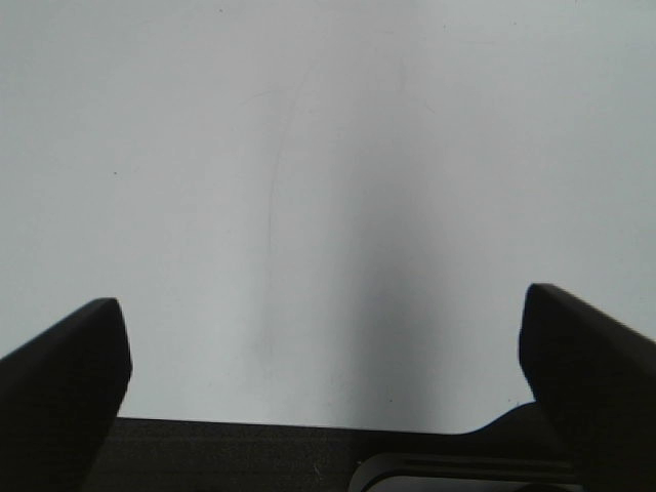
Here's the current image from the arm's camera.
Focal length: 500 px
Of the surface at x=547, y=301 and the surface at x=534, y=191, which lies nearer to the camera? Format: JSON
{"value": "surface at x=547, y=301"}
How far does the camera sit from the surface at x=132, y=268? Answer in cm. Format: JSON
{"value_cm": 36.1}
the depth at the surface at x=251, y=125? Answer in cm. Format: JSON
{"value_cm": 38.4}
